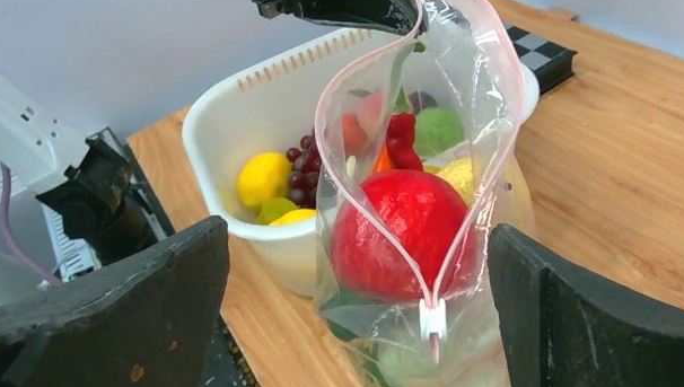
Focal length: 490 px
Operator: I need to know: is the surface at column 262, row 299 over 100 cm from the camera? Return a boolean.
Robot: false
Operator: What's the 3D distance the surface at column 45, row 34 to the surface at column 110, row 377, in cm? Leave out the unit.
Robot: 80.3
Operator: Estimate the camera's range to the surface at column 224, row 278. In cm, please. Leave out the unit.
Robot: 14.9
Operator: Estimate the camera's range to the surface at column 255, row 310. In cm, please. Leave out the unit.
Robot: 53.4
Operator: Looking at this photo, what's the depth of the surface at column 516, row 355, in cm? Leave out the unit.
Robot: 11.8
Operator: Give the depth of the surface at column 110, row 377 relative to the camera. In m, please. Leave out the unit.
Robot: 0.088
